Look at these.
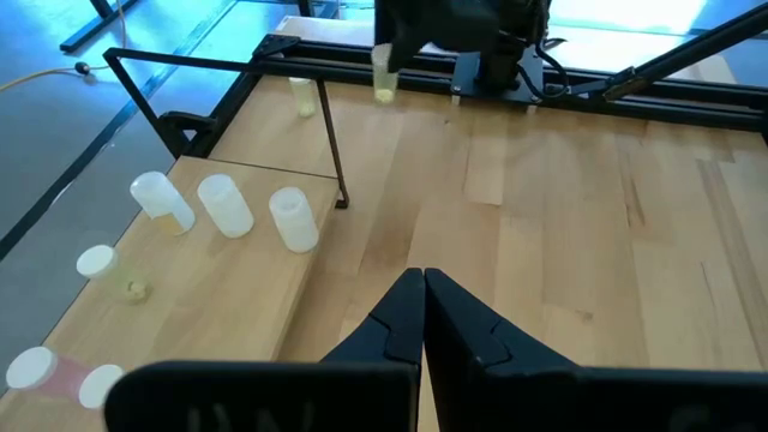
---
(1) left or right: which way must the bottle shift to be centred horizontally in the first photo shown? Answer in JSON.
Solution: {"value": "right"}
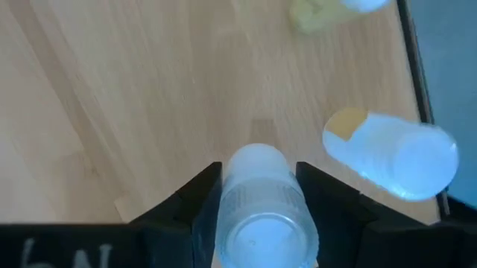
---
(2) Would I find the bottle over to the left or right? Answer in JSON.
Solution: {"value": "right"}
